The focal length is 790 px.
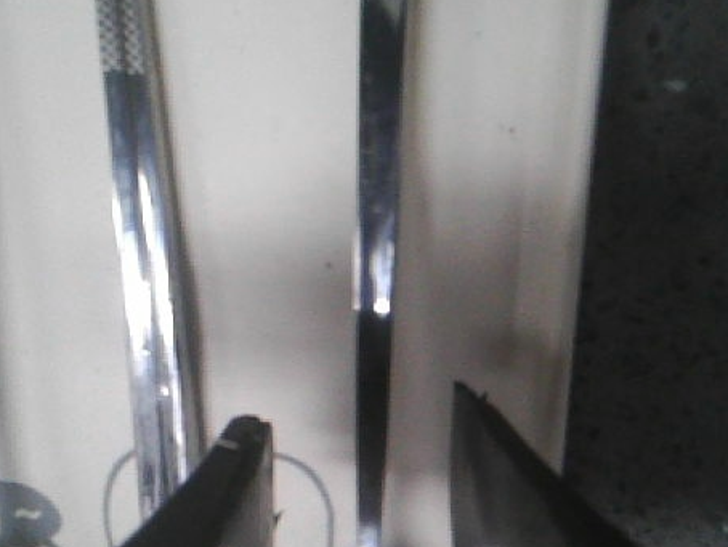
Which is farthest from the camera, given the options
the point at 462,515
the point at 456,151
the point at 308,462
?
the point at 308,462

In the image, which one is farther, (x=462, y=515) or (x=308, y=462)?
(x=308, y=462)

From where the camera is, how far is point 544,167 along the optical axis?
0.413ft

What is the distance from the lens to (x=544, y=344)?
5.30 inches

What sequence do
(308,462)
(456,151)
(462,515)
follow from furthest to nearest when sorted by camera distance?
(308,462) > (456,151) > (462,515)

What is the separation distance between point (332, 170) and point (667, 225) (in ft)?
0.18

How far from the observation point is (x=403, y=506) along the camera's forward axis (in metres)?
0.15

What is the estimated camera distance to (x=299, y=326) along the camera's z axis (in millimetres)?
143

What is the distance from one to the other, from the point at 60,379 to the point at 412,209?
0.08m

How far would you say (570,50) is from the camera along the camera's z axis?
12.0cm

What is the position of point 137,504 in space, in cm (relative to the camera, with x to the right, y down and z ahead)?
(-4.5, 4.6, 15.9)

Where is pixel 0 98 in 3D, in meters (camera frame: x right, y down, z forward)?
(-0.065, -0.031, 0.141)

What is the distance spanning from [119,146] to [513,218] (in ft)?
0.23

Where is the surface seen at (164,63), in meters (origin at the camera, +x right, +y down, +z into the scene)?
(-0.034, -0.036, 0.135)

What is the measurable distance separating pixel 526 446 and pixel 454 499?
0.02 meters

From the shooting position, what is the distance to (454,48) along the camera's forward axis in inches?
4.91

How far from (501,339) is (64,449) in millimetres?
89

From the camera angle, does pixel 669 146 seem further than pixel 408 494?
No

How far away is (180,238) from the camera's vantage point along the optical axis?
0.468ft

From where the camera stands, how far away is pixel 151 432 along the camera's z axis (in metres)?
0.15

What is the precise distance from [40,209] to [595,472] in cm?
11.1

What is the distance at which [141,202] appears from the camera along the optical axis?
0.465ft

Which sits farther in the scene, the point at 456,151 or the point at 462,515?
the point at 456,151
